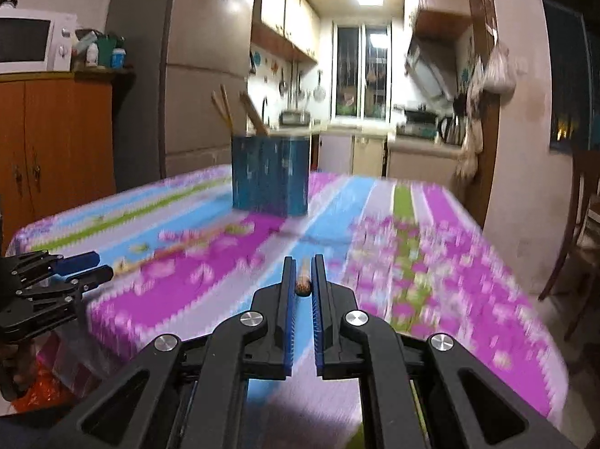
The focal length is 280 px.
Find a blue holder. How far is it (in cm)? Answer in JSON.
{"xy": [270, 169], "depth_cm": 46.6}
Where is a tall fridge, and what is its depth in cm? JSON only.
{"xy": [180, 11], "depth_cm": 84.9}
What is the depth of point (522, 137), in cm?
109.0
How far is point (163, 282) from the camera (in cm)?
26.1
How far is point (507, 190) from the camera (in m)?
1.175
